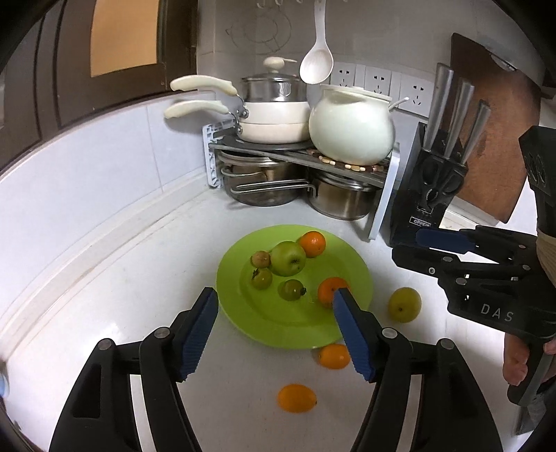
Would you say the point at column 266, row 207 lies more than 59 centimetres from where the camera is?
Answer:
no
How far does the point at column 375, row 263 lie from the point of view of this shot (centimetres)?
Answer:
33.9 centimetres
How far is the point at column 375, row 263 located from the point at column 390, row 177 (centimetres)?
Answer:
14.8 centimetres
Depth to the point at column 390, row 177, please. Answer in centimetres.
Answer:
28.1 centimetres
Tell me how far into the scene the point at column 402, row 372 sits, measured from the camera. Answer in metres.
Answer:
0.051 metres
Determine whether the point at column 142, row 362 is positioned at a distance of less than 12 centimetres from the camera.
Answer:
yes
